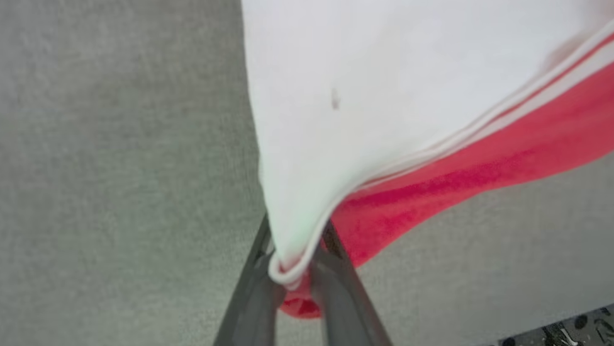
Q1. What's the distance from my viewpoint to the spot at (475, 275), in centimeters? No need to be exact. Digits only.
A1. 16

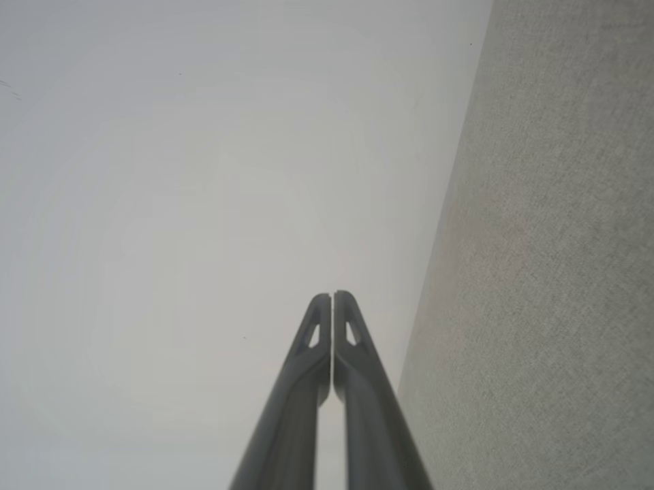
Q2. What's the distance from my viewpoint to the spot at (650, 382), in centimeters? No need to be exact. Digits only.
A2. 14

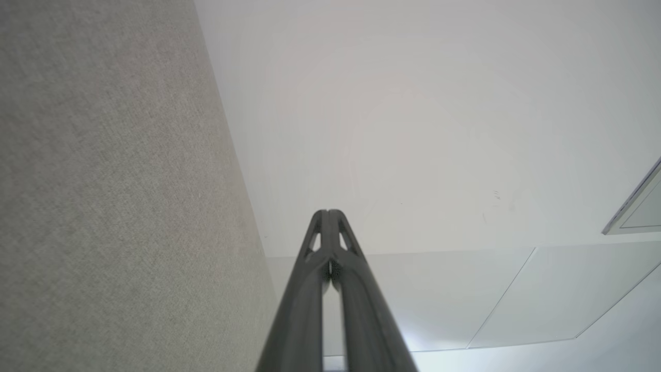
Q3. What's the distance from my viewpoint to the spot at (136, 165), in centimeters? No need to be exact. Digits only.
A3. 19

